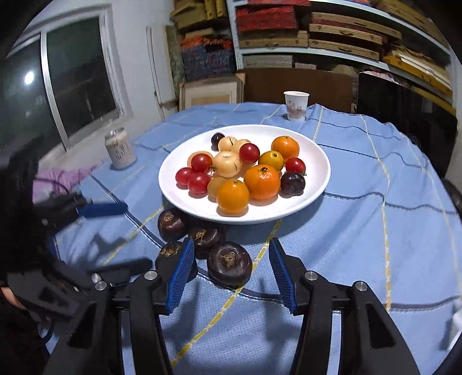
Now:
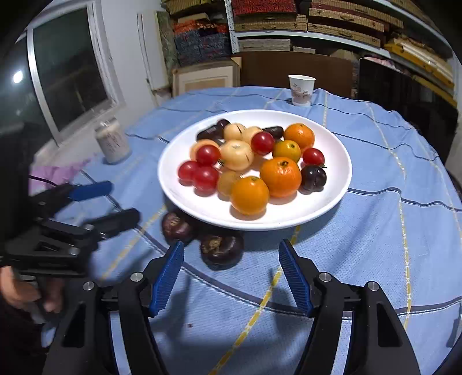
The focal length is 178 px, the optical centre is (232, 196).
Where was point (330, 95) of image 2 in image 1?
[325, 110]
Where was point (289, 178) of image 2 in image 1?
[268, 182]
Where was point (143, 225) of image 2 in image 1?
[142, 221]
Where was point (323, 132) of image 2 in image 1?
[308, 144]
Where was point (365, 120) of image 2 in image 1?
[357, 132]
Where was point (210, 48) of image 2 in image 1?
[215, 63]
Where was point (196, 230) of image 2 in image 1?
[187, 224]
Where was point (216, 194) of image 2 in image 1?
[206, 196]
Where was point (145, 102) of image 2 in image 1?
[152, 115]
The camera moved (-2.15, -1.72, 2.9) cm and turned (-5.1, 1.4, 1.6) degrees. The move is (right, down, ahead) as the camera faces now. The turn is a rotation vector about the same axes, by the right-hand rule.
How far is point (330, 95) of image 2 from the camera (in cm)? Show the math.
In image 1: (325, 110)
Lens distortion: too large to triangulate
Depth ~ 47.1 cm
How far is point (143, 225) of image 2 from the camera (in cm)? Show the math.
In image 1: (142, 221)
Lens distortion: too large to triangulate
Depth ~ 20.2 cm
